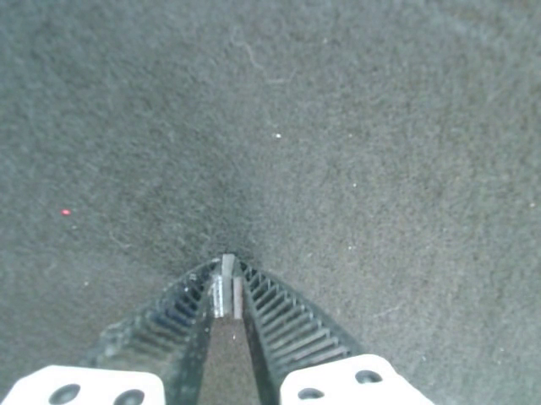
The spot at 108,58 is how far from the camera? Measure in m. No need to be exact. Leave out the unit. 0.13
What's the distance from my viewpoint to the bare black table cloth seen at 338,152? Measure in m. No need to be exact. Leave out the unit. 0.14
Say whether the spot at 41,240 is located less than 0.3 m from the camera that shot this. yes
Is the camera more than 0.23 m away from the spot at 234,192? no
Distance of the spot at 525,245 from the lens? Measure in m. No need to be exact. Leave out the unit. 0.16
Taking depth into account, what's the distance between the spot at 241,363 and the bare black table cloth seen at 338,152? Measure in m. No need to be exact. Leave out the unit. 0.09
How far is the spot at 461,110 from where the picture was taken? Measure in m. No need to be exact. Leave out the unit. 0.14
